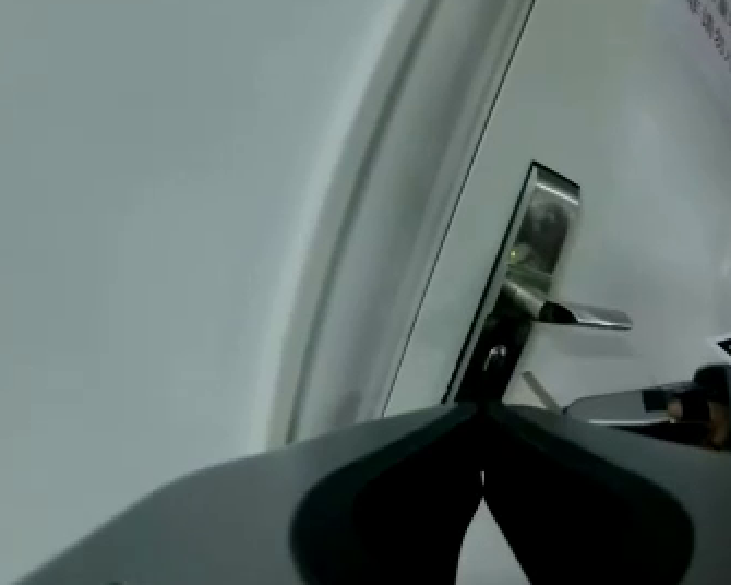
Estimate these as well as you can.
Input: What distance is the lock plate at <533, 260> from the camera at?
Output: About 28.7 cm from the camera.
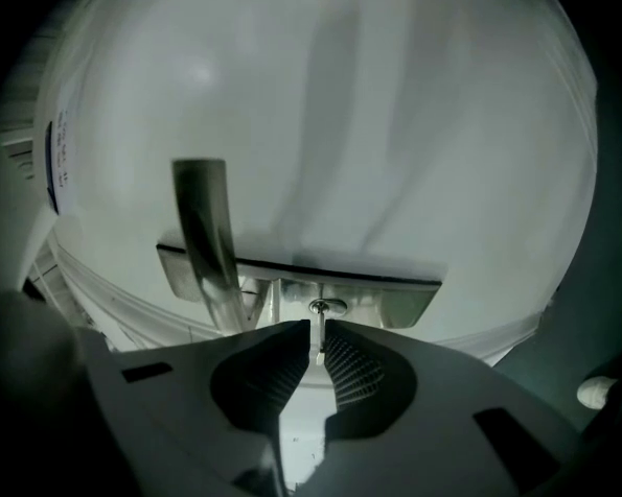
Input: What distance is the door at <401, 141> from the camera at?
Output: About 9.3 cm from the camera.
